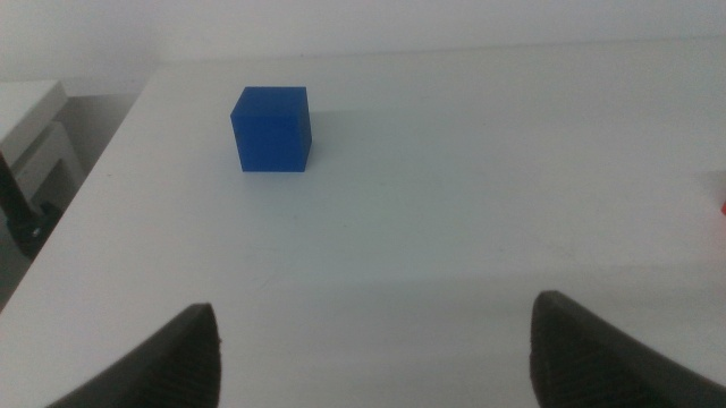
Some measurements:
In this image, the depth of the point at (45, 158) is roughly 21 inches.
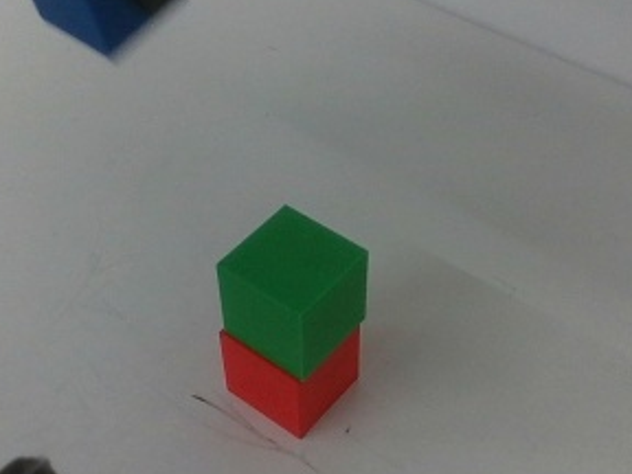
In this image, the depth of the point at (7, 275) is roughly 23 inches.
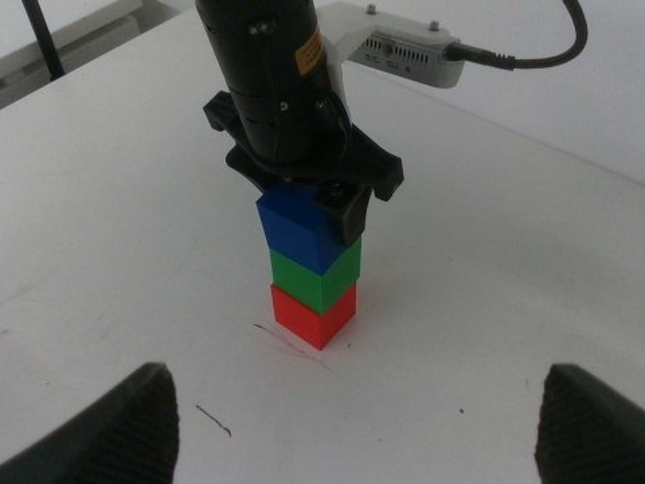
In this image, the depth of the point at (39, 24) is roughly 30 inches.
